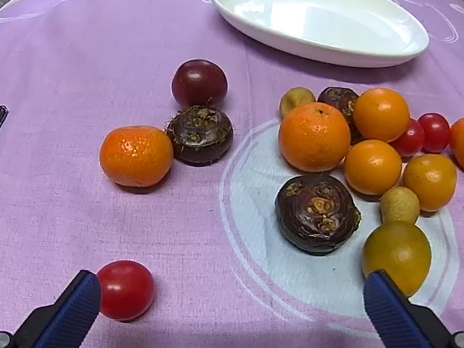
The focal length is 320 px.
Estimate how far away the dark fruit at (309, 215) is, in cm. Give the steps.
True size: about 4.2 cm
Endpoints: (281, 230), (351, 195)
Apparent size = sqrt((351 - 281)^2 + (230 - 195)^2) = 78 px
Depth = focal length * true size / apparent size = 320 * 4.2 / 78 = 17.2 cm
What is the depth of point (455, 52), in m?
0.328
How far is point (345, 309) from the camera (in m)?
0.148
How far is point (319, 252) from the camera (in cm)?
16.8
